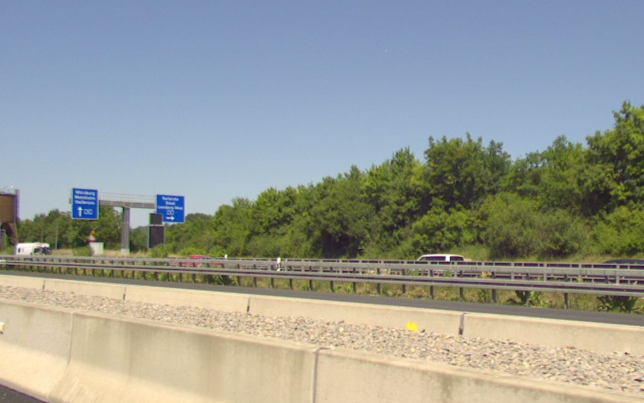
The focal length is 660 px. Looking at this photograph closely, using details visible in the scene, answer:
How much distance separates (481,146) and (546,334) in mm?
52511

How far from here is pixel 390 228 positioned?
65.8m

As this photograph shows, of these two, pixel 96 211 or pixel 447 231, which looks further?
pixel 96 211

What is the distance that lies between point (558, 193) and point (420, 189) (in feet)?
48.7

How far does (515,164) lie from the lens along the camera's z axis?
189 ft

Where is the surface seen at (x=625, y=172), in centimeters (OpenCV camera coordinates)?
(2257, -211, 4678)

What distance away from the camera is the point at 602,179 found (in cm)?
4712

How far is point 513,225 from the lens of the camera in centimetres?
5247

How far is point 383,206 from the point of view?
70666mm

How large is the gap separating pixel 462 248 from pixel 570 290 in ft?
130

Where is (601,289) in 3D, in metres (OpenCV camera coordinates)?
(7.99, 2.42, 17.96)

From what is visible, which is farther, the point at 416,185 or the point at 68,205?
the point at 68,205

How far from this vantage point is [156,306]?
1001cm

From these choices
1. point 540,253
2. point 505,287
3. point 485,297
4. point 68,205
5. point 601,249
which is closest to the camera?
point 505,287

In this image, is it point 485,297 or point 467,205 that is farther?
point 467,205

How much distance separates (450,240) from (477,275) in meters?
33.3

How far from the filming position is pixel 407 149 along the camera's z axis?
239ft

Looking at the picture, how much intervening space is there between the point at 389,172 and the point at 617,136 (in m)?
29.5

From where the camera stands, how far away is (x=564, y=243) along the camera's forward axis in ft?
153

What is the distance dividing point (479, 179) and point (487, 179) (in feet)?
2.44

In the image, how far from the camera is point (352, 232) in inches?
2764

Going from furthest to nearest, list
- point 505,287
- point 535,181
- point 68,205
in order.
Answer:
point 68,205
point 535,181
point 505,287

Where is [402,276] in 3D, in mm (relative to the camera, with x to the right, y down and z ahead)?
(3032, 2675, 24186)
